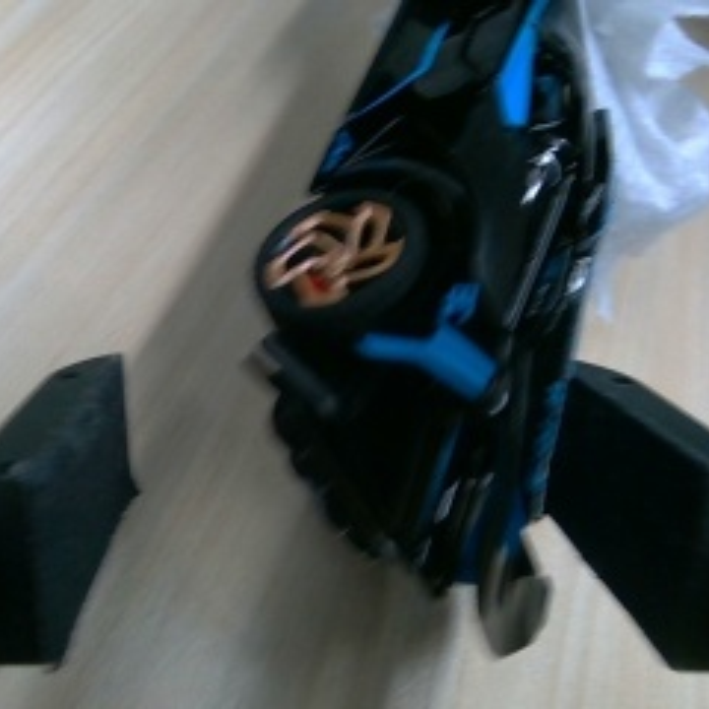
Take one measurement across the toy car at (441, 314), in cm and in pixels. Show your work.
Actual span ~ 4.1 cm
Endpoints: (255, 286), (573, 334)
Span in pixels = sqrt((573 - 255)**2 + (334 - 286)**2) = 322 px
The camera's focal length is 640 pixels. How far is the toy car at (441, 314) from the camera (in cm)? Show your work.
Depth = focal length * actual span / span in pixels = 640 * 4.1 / 322 = 8.1 cm
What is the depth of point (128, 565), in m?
0.107
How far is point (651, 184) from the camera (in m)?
0.110
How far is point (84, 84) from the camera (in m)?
0.153
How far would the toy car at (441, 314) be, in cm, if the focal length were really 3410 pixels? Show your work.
Depth = focal length * actual span / span in pixels = 3410 * 4.1 / 322 = 43.4 cm
